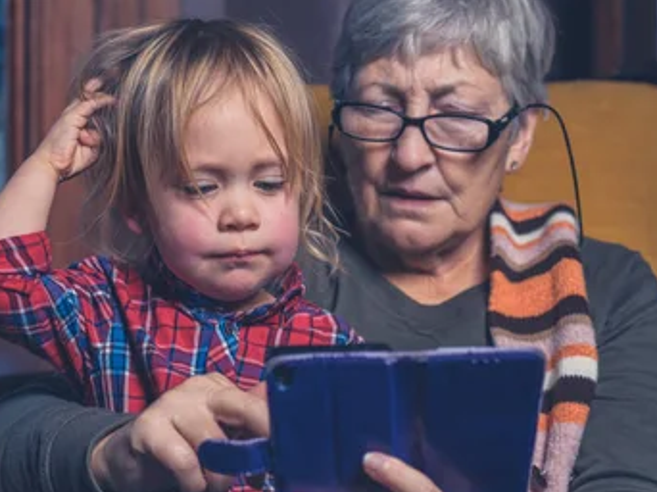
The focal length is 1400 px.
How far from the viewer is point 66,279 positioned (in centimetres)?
136

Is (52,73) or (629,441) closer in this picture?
(629,441)

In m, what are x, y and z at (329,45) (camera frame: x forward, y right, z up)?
(2.43, 0.00, 0.35)

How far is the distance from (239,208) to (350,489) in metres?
0.30

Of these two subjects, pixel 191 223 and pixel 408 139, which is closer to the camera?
pixel 191 223

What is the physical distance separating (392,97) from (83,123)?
375 millimetres

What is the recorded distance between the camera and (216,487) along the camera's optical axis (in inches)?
46.3

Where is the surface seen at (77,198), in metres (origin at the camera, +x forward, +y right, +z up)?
(2.38, -0.43, 0.08)

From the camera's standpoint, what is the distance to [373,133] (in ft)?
5.24

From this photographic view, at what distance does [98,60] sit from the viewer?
1.42 m

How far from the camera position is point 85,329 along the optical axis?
1343 mm

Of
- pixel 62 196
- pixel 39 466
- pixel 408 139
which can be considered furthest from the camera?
pixel 62 196

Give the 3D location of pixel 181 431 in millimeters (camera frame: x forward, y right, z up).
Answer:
(1126, -119, -150)

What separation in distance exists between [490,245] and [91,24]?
1.00m

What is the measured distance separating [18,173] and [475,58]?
535mm

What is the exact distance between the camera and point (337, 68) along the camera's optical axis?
5.51 ft

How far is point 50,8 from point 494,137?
3.59 ft

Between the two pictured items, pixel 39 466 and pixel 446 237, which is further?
pixel 446 237

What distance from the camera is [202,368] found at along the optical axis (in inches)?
53.0

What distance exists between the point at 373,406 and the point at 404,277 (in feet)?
2.17

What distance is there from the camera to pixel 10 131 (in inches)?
96.0

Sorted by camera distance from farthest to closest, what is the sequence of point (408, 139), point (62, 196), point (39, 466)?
point (62, 196), point (408, 139), point (39, 466)

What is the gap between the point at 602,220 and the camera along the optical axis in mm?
1890
